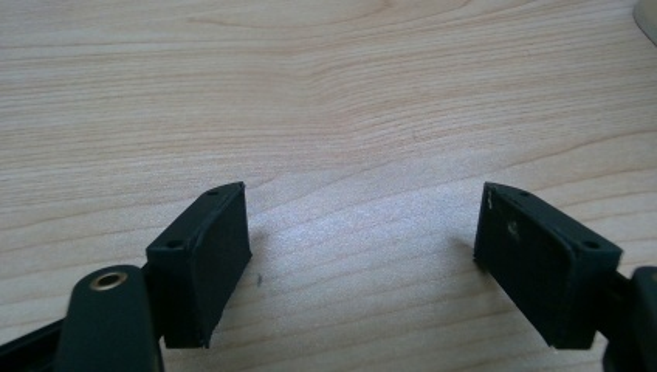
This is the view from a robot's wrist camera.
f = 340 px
Question: Taking the point at (223, 279) as the closer one, how much farther is the point at (129, 241)?
Answer: 34mm

Question: Say which is more distant from the camera: the point at (309, 118) or the point at (259, 275).
Answer: the point at (309, 118)

Question: The point at (507, 306) — depth?
Answer: 101mm

Question: Measure the straight-line distance from the point at (129, 241) to the point at (383, 199).
Answer: 87mm

Question: Could you estimate how far the point at (383, 199) is from the camera?
Answer: 118mm

Question: Say whether the point at (302, 196) is located less than 60mm from the camera that shot this. Write 1 for yes and 0 for no.
Answer: 0

